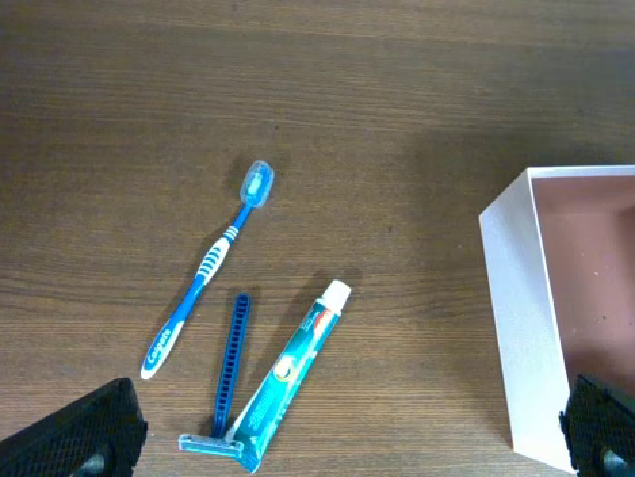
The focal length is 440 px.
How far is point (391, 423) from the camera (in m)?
0.326
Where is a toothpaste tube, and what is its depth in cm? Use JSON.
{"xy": [249, 435], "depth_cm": 30.4}
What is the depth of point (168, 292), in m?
0.342
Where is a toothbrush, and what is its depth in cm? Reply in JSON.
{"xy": [261, 175], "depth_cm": 35.3}
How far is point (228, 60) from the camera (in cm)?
41.2
